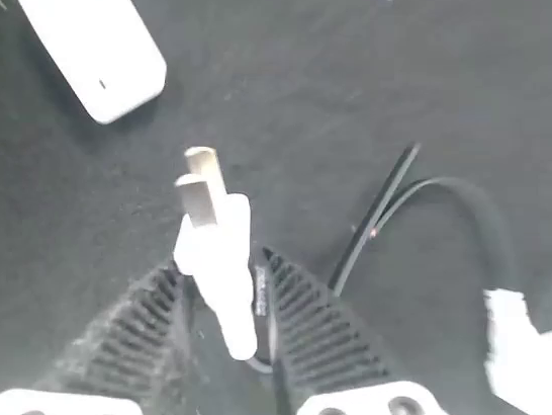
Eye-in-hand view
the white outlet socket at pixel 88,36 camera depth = 15.3 cm.
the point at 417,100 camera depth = 20.6 cm.
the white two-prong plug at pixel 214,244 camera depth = 10.9 cm.
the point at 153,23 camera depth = 17.0 cm.
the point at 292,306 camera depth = 10.3 cm.
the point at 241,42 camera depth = 17.9 cm.
